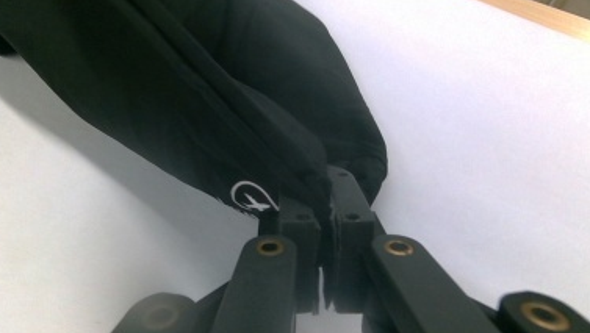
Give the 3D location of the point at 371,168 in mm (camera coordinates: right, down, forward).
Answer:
(38, 1, 172)

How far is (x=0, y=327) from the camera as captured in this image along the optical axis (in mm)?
131

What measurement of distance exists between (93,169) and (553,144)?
274 millimetres

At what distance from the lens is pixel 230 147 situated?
0.359ft

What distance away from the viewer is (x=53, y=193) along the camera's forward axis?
171mm

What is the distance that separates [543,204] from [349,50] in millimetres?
165

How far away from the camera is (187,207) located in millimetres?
172

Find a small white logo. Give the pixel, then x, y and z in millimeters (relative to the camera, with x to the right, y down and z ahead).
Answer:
(254, 196), at (-14, 10, 117)

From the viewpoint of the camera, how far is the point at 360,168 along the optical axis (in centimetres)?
17.1

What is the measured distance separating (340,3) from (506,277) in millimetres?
261

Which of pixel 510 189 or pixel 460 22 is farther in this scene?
pixel 460 22

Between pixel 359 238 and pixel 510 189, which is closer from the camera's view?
pixel 359 238

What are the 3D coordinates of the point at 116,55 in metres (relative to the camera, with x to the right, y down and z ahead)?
(-0.067, -0.041, 0.124)

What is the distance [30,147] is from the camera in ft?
0.62

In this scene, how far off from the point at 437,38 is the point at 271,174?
24.7cm

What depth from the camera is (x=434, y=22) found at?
0.30 meters

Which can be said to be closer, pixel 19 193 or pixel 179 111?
pixel 179 111

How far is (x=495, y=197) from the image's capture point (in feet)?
0.62
